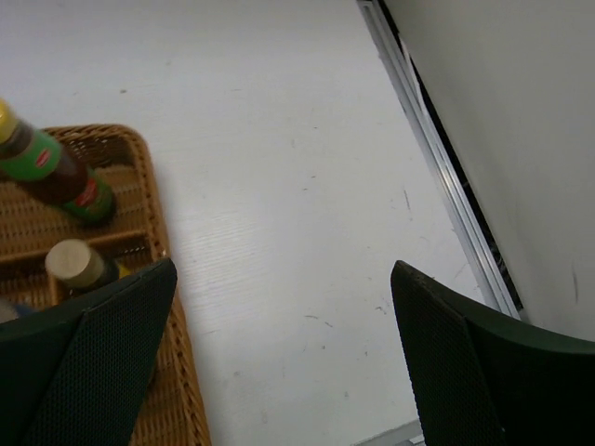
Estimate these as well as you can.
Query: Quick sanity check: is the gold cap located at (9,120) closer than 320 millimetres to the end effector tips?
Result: Yes
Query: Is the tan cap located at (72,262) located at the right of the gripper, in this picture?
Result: No
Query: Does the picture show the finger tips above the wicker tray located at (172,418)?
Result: Yes
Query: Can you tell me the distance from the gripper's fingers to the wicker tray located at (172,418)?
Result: 29.2 centimetres
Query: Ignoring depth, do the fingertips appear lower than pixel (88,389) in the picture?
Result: No
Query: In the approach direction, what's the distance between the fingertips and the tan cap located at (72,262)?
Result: 5.3 centimetres
